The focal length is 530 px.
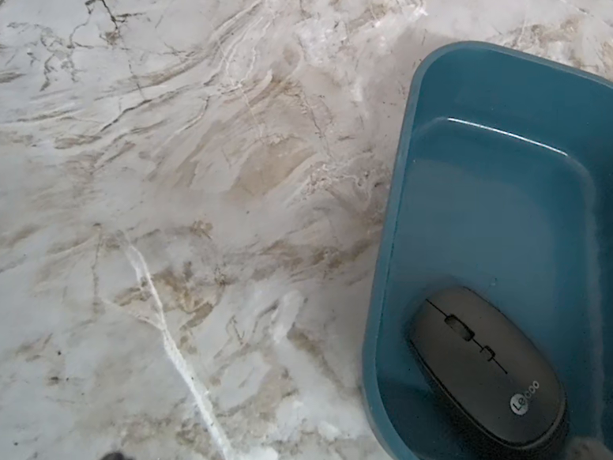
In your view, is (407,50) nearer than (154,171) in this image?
No

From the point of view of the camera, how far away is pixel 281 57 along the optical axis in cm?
38.2

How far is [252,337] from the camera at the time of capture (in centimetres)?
30.4

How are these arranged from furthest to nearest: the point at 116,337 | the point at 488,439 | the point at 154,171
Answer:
the point at 154,171 → the point at 116,337 → the point at 488,439

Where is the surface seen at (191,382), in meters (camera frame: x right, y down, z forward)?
(-0.059, 0.073, 0.293)

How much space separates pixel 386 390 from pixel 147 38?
27.4 centimetres

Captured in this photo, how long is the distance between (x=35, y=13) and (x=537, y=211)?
37.3 cm

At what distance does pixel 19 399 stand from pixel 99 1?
10.11 inches

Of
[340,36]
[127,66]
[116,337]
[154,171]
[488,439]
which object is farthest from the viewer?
[340,36]

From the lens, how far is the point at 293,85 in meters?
0.37

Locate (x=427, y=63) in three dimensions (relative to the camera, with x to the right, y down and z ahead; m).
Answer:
(0.074, -0.094, 0.308)

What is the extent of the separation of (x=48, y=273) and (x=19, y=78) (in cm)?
13.3

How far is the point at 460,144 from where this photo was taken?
0.36 metres

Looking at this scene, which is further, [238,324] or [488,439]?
[238,324]

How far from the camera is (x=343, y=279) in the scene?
1.057 ft

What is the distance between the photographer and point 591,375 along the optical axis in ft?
1.02

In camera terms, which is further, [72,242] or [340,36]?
[340,36]

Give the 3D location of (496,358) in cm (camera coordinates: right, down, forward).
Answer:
(10.2, 6.3, 28.4)

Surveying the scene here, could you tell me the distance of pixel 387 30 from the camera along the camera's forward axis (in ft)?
1.33

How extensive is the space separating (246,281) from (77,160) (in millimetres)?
128

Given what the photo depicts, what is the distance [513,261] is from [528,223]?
0.03 meters

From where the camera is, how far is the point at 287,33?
0.39 meters

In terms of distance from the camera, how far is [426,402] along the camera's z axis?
11.72 inches
